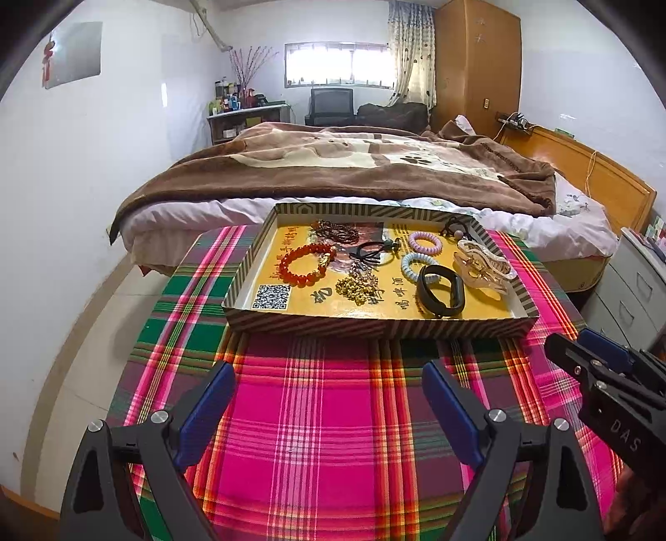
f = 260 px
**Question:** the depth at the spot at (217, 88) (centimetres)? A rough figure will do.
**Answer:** 177 cm.

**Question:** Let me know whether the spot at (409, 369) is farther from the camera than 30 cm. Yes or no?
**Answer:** No.

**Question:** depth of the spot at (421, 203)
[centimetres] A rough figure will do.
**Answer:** 59 cm.

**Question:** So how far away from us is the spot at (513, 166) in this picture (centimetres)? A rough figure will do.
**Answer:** 101 cm.

